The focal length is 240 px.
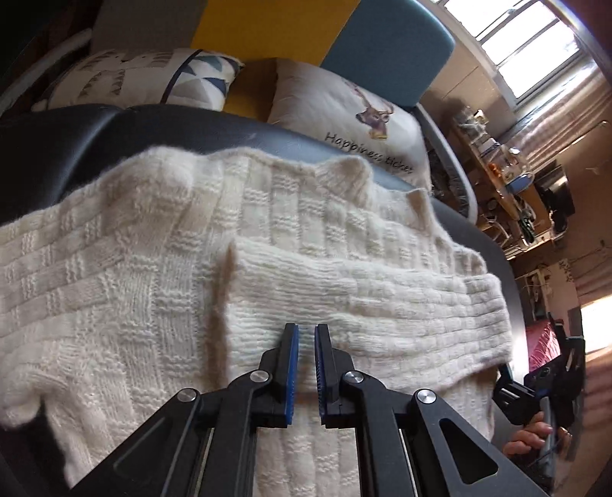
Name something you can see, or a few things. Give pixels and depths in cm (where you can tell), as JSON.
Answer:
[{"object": "cream sweater", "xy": [161, 275], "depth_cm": 10.8}, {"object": "dark padded bench", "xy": [57, 149]}]

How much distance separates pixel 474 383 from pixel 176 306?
0.981ft

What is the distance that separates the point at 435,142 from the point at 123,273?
0.804m

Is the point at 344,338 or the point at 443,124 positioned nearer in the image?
the point at 344,338

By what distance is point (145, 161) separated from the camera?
0.329 feet

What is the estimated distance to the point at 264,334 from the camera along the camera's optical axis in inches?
4.72

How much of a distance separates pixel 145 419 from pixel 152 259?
0.084 m

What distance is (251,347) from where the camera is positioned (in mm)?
113

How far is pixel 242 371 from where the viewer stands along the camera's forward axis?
10.6cm

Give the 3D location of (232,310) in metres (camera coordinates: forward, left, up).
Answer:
(0.117, 0.038, -0.022)

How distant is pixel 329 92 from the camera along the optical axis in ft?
1.461

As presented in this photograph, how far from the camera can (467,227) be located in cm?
37.0

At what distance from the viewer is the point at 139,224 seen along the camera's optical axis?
0.102 meters

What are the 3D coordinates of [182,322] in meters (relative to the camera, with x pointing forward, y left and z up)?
(0.106, 0.063, -0.028)

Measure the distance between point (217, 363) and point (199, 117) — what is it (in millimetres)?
215

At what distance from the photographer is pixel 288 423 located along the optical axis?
0.215 feet

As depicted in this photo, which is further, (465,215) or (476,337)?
(465,215)

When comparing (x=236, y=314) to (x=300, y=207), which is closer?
(x=236, y=314)
